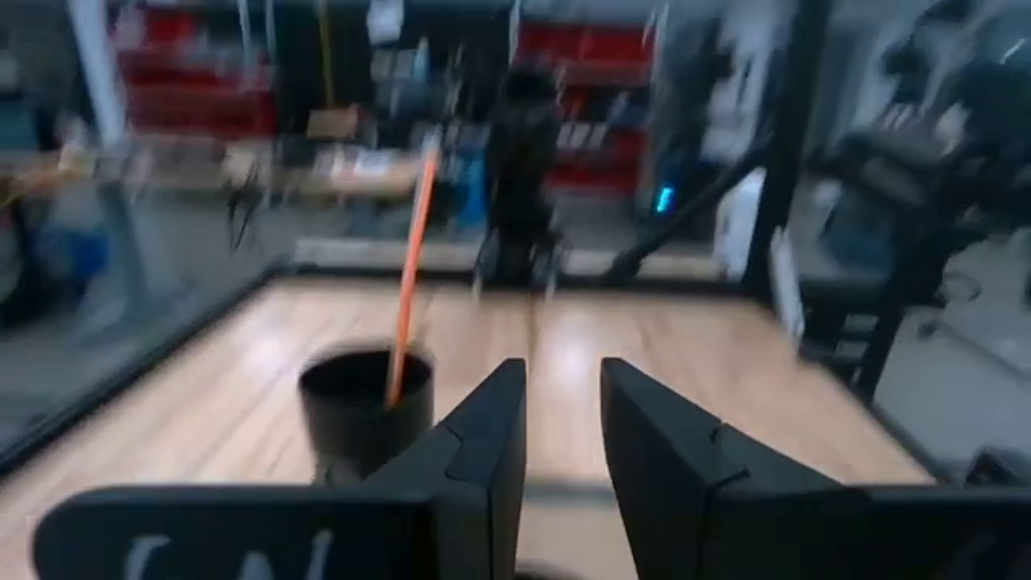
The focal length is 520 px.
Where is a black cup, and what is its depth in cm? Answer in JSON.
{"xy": [363, 432], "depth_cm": 27.5}
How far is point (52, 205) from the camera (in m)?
2.836
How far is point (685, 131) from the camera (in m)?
4.504
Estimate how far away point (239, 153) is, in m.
2.272
